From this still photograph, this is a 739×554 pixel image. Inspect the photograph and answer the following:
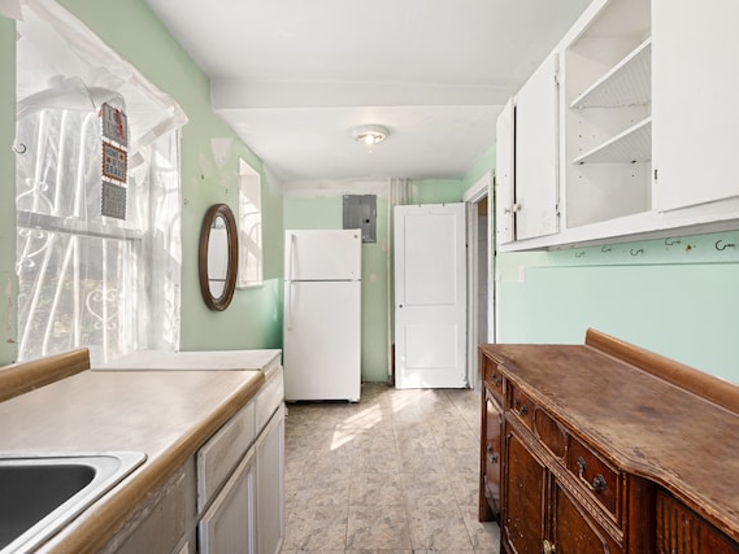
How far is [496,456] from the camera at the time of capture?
1.58m

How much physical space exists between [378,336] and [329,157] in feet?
6.46

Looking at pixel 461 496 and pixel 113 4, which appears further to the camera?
pixel 461 496

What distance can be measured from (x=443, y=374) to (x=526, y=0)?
3.16 metres

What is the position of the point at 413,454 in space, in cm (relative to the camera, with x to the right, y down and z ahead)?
(30, 118, 250)

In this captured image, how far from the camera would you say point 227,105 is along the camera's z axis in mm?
2248

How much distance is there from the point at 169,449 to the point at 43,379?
0.68 m

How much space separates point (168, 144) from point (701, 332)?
88.6 inches

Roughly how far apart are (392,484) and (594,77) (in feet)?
7.22

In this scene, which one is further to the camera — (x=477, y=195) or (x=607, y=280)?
(x=477, y=195)

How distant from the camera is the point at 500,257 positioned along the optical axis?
2846 millimetres

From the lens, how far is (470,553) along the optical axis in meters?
1.63

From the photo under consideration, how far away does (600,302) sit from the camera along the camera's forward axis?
61.9 inches

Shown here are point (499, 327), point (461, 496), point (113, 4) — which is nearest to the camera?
point (113, 4)

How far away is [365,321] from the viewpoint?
4.19m

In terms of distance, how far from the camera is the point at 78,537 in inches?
19.4

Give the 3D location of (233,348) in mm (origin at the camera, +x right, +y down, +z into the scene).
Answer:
(-941, 495, 2651)

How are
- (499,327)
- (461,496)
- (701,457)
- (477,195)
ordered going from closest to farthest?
1. (701,457)
2. (461,496)
3. (499,327)
4. (477,195)

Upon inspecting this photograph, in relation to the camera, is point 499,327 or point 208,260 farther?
point 499,327

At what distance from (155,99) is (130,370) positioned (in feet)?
3.59

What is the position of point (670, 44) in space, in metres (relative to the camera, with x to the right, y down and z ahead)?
(0.71, -0.55, 0.86)

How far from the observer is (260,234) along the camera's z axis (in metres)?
3.36

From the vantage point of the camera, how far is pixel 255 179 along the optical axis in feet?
10.7
